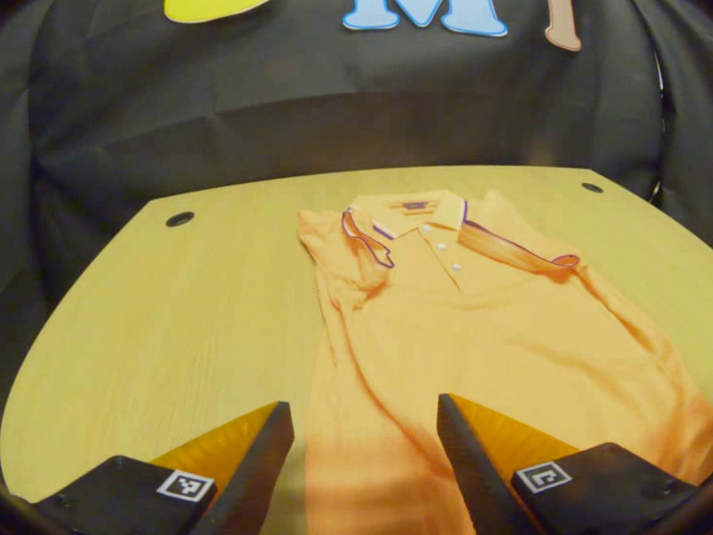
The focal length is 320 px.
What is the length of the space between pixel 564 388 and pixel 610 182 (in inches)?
30.32

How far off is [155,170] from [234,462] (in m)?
0.76

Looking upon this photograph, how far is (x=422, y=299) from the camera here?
300 mm

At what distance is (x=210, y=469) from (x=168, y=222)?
1.798 ft

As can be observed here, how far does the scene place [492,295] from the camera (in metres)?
0.30

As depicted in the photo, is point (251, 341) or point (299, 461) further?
point (251, 341)

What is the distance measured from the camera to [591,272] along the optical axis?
0.971ft

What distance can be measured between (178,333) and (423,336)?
9.33 inches

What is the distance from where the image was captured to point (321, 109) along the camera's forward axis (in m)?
0.57

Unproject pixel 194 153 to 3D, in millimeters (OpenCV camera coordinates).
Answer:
(-366, -291, 595)

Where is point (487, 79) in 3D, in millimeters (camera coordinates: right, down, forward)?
(293, -478, 540)

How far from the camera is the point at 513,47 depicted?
482 mm

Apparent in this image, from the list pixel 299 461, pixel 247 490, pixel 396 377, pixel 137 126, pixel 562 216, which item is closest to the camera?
pixel 247 490

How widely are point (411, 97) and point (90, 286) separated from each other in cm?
71.1

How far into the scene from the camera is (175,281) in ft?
1.14

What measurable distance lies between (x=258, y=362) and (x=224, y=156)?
55.9cm

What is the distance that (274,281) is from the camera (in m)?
0.34

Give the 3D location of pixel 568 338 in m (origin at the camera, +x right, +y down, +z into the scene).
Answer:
(0.195, 0.075, 0.234)

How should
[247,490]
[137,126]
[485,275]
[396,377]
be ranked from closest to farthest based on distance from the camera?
[247,490] < [396,377] < [485,275] < [137,126]

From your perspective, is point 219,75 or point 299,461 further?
point 219,75

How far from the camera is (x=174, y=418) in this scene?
0.19 m

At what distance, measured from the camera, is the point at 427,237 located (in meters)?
0.39
